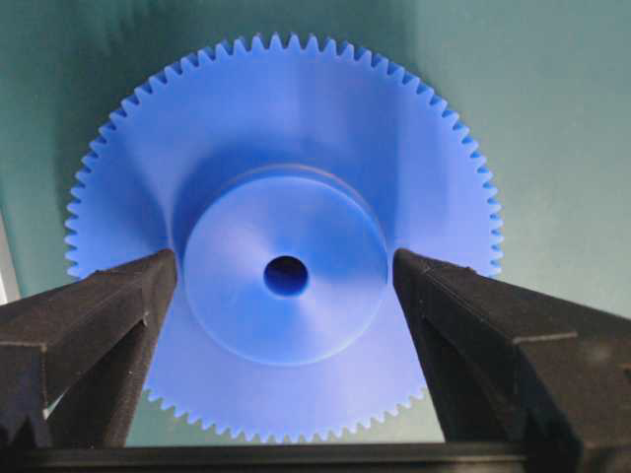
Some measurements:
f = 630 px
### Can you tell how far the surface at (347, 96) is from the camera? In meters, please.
0.166

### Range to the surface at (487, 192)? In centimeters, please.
17.6

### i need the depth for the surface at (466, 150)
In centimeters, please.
17.2

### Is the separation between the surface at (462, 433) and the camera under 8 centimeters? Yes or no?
No

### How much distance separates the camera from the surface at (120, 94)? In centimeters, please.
18.8

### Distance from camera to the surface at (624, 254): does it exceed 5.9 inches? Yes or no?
Yes

